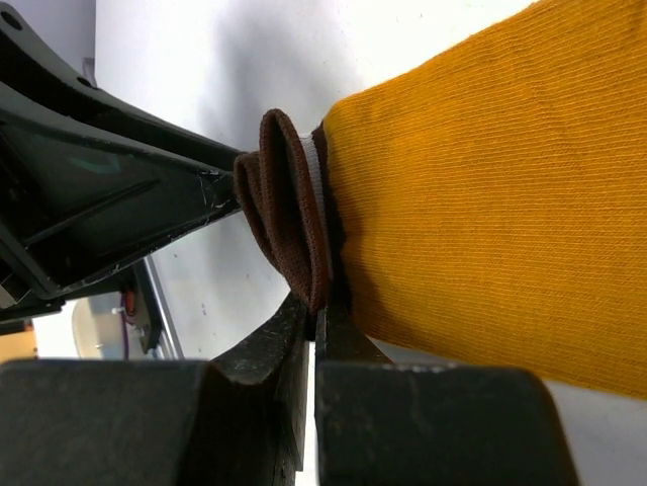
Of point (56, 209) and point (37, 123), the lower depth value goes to point (37, 123).
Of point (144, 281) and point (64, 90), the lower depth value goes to point (64, 90).
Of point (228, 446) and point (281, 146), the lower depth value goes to point (228, 446).
